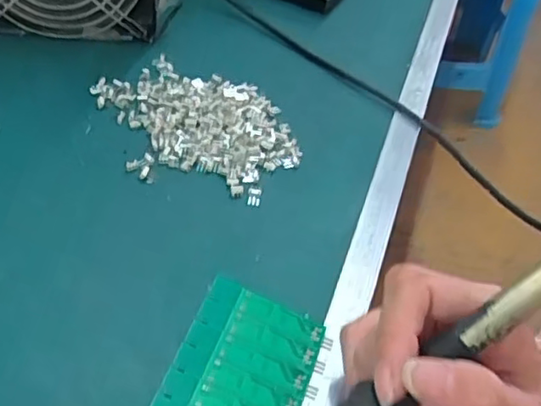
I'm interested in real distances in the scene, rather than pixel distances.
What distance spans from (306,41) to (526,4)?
1219mm

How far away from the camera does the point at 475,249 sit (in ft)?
4.557

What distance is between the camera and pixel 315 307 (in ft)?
1.096

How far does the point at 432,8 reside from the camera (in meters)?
0.548

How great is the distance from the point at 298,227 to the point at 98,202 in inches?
4.82

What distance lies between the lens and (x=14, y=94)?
1.358 feet

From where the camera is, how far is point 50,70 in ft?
1.428

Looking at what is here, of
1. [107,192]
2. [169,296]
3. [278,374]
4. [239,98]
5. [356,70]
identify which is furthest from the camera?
[356,70]

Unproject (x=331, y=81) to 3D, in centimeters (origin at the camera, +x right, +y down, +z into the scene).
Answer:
(4.5, -9.4, 46.5)

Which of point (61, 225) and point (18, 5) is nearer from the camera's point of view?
point (61, 225)

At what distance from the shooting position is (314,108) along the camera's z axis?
0.440m

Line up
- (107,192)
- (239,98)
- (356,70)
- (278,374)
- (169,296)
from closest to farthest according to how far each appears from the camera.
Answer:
(278,374)
(169,296)
(107,192)
(239,98)
(356,70)

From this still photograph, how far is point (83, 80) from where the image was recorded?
0.429 meters

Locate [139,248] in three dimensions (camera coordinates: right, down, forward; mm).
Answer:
(-77, 26, 344)

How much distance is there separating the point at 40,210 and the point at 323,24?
298 mm

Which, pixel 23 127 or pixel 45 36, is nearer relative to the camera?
pixel 23 127

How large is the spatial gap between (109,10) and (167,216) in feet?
0.604

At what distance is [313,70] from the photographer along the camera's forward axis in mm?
468

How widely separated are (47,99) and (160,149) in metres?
0.099

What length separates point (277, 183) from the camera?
1.276 ft

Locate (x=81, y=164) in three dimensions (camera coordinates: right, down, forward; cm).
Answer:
(-12.2, -2.5, 37.4)

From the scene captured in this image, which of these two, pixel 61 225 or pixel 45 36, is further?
pixel 45 36

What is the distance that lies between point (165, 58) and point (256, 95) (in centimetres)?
8.2
